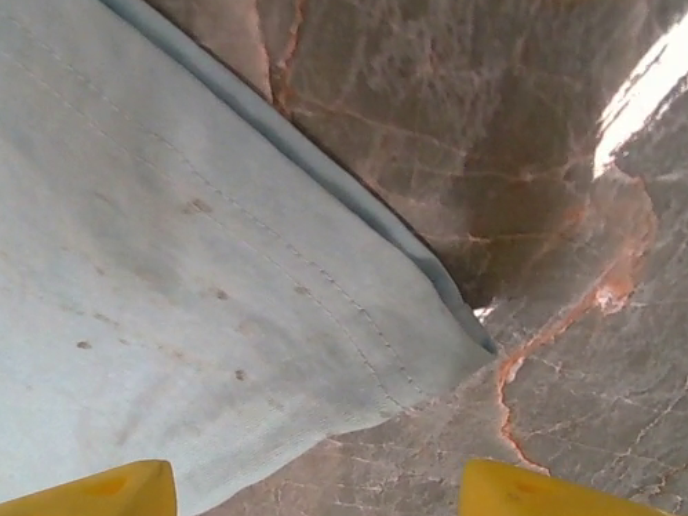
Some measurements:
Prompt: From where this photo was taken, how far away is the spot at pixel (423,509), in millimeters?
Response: 148 millimeters

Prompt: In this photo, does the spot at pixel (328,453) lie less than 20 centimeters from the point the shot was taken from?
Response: yes

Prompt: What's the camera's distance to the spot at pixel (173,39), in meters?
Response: 0.089 meters

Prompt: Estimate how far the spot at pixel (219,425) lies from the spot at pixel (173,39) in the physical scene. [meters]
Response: 0.097 meters

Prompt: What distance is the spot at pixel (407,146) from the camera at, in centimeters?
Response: 9.3 centimeters

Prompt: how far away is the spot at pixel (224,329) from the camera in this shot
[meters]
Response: 0.123 meters

